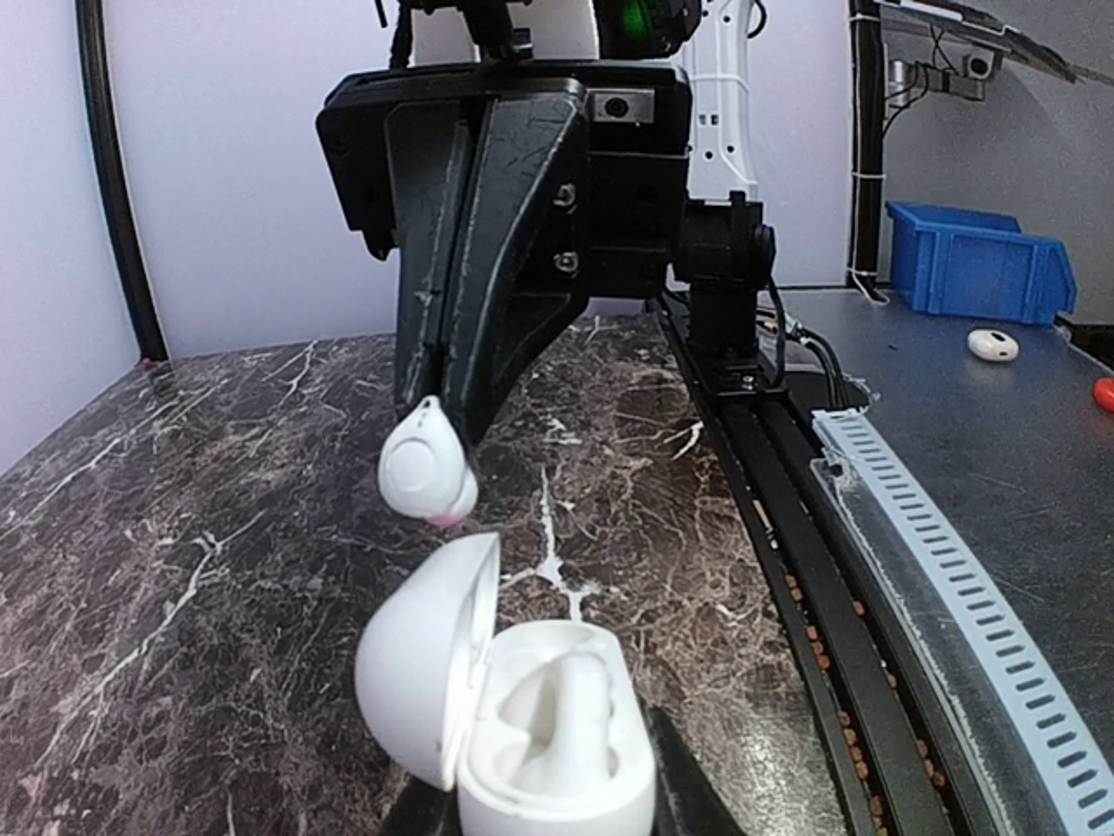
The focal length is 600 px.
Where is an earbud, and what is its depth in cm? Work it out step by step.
Location: (427, 479)
Edge pixels: (399, 423), (449, 524)
Apparent span = √((449 − 399)² + (524 − 423)²) = 113 px
Actual span ≈ 2.0 cm
Depth = focal length × actual span ÷ apparent span = 600 × 2.0 ÷ 113 = 10.6 cm
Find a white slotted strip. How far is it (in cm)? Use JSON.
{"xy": [1022, 671], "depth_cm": 19.7}
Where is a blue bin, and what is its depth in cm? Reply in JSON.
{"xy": [961, 262], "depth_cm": 55.9}
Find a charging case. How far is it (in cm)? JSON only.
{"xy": [519, 718], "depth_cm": 7.1}
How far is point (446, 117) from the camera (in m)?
0.126
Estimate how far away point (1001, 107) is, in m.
0.693
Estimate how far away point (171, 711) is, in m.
0.228
